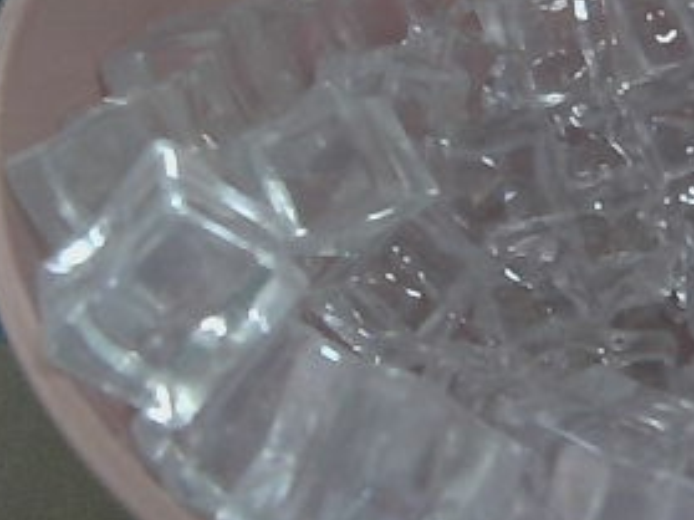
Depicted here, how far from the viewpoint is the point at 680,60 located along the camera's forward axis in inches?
7.83

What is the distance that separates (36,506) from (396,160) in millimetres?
103

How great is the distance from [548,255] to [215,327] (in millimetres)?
55

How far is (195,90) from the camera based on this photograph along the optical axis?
0.197 metres

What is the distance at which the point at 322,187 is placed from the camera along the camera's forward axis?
7.44 inches

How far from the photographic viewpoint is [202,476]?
14.8cm

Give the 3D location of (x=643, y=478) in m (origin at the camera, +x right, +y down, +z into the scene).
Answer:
(0.035, 0.026, 0.137)

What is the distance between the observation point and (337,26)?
21.6 centimetres

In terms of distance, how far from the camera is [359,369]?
147 mm

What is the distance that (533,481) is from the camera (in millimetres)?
139

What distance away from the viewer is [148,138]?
189 mm

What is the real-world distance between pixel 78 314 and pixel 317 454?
0.129 feet

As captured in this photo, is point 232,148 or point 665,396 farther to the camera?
point 232,148

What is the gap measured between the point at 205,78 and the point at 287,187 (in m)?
0.024

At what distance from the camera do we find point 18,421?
246 millimetres

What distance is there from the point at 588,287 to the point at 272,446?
0.194 ft

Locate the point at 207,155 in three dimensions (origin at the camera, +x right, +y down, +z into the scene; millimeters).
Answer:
(-23, -17, 194)

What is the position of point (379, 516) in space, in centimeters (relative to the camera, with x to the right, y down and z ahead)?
(0.4, 3.0, 14.2)

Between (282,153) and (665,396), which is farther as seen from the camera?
(282,153)

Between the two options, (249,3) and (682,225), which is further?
(249,3)
